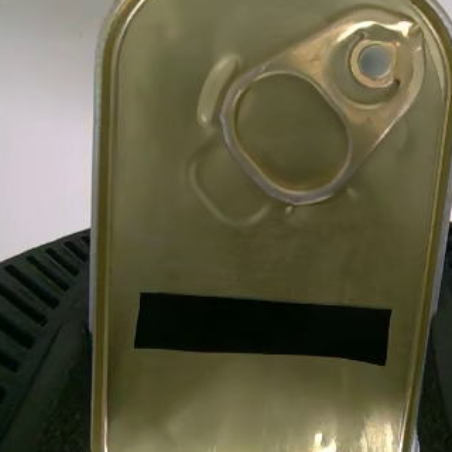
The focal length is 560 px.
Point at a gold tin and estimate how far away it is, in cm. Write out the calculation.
Pixel: (281, 93)
Edges: (93, 241), (442, 250)
Apparent size = √((442 - 93)² + (250 - 241)²) = 349 px
Real size ≈ 5.4 cm
Depth = focal length · real size / apparent size = 560 · 5.4 / 349 = 8.7 cm
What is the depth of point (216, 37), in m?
0.08
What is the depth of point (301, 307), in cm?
8.7
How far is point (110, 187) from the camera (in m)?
0.08
